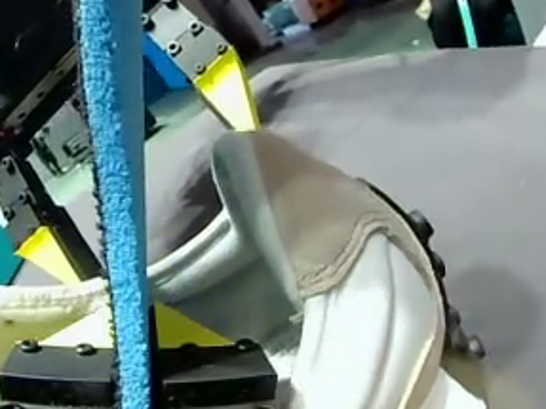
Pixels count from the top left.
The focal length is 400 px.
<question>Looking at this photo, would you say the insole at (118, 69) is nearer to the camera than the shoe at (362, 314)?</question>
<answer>Yes.</answer>
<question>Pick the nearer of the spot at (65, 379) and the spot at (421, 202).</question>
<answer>That's the spot at (65, 379).</answer>
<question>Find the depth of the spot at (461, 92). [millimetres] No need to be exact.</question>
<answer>The camera is 309 mm from the spot at (461, 92).</answer>
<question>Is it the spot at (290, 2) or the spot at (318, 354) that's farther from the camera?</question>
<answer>The spot at (290, 2), it's more distant.</answer>
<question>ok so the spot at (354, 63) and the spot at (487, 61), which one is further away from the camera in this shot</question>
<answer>The spot at (354, 63) is the farther one.</answer>
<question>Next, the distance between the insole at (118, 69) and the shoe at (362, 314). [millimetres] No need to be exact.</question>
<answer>I get 73 mm.</answer>
